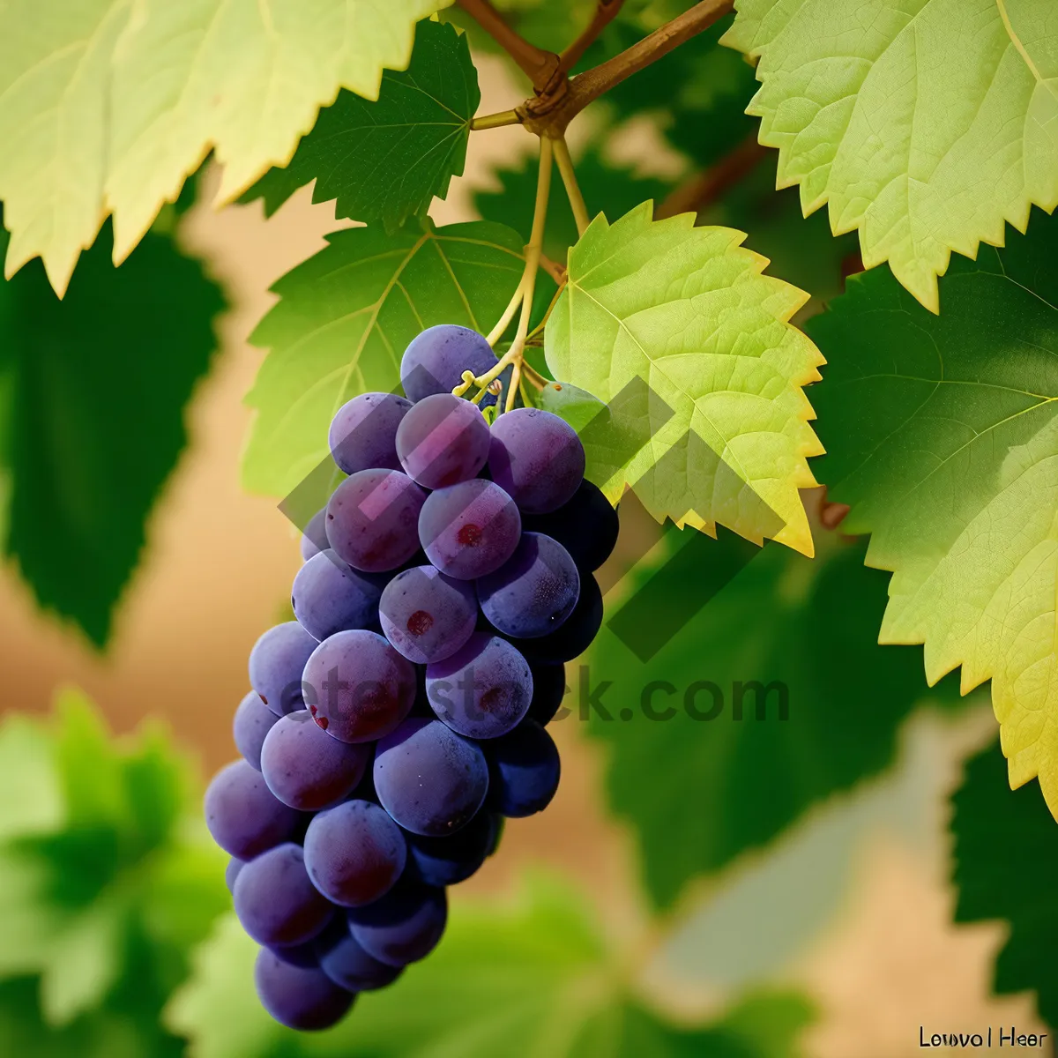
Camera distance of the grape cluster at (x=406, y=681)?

Its depth is about 24.9 cm.

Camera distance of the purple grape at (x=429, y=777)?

Its depth is about 24.7 cm.

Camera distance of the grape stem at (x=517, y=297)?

Its depth is about 27.0 cm.

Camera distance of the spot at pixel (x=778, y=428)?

Its depth is about 24.8 cm.

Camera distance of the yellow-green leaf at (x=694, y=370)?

Its depth is about 25.5 cm.

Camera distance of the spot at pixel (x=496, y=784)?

Its depth is about 26.2 cm.

